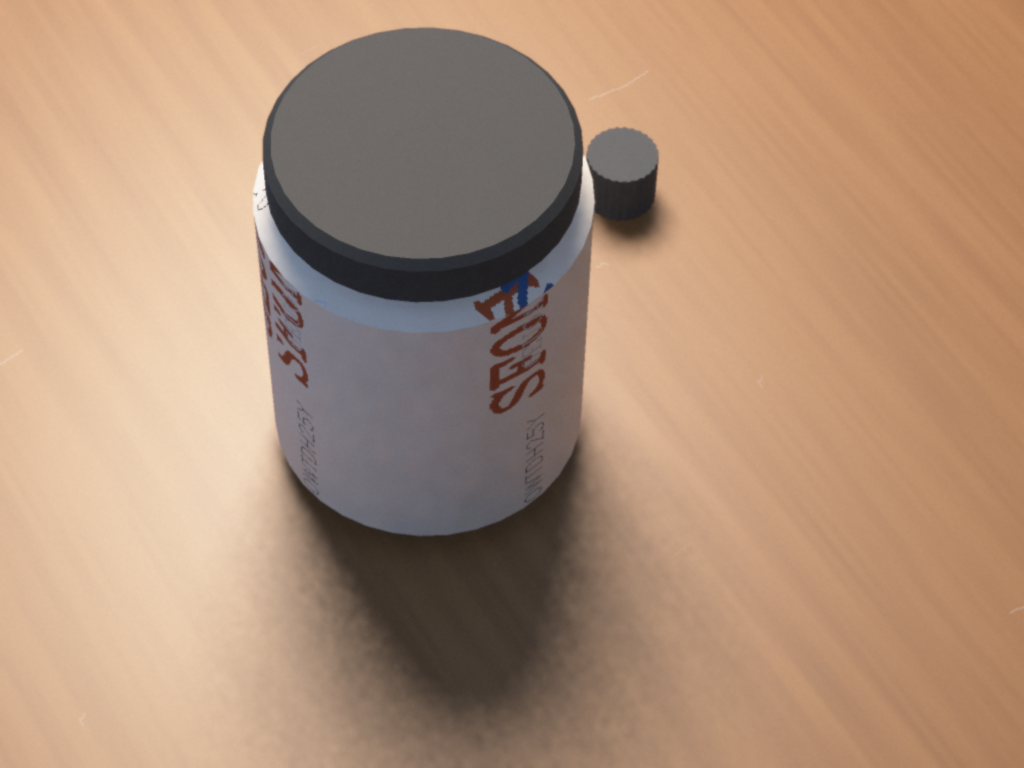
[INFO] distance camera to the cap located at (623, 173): 71 centimeters
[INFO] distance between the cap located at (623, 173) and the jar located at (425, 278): 15 centimeters
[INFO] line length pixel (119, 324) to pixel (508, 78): 15 centimeters
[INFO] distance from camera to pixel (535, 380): 62 centimeters
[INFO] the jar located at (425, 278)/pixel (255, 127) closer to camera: the jar located at (425, 278)
